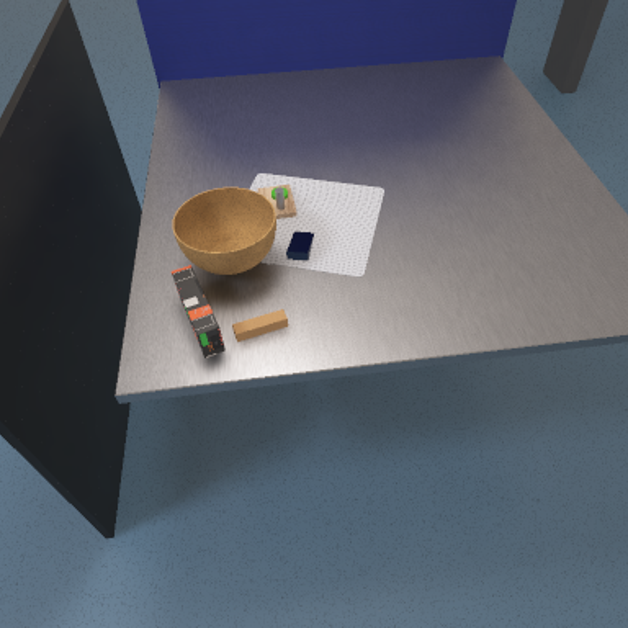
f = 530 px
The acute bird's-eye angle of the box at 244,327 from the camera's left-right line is 21°.
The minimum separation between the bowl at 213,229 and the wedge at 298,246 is 1.4 in.
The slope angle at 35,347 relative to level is 90°.
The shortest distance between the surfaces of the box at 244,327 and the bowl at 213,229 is 4.2 in.
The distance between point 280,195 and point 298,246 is 5.4 in.
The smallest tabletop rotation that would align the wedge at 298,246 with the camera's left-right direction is 82°.
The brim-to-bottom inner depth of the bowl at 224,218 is 4.0 in.
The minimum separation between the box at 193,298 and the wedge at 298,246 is 7.7 in.
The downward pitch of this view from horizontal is 49°.
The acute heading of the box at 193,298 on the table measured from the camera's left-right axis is 65°.
